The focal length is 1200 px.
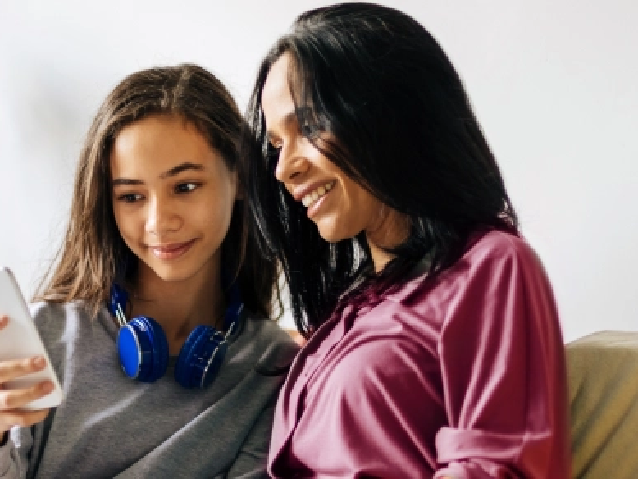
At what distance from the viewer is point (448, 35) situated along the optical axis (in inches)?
72.5

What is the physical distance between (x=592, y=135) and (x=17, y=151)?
1425mm

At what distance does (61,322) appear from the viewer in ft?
5.51

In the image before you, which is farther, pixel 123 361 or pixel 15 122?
pixel 15 122

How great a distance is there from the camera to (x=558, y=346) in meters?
1.24

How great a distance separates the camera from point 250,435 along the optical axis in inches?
63.8

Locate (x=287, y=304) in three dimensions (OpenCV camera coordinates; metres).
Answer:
(-0.06, 0.12, 2.13)

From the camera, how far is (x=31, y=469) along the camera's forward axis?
158cm

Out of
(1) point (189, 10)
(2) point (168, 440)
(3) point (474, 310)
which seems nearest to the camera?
(3) point (474, 310)

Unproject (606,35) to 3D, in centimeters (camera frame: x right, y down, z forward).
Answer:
(39, -28, 164)

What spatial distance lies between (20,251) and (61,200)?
181 millimetres

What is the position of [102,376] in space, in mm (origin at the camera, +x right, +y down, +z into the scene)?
(-295, 187, 1624)

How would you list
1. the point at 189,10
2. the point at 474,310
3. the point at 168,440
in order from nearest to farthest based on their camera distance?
the point at 474,310
the point at 168,440
the point at 189,10

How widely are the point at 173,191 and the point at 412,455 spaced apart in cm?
56

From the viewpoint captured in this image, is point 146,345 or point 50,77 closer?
point 146,345

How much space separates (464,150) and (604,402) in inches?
13.1

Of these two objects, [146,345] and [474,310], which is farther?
[146,345]

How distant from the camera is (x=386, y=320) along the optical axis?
1344mm

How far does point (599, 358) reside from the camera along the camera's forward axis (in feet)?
4.63

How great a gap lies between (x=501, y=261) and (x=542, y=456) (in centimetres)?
20

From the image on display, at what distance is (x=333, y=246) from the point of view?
1.60 meters

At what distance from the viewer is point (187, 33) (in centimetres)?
226

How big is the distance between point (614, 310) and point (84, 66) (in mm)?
1284
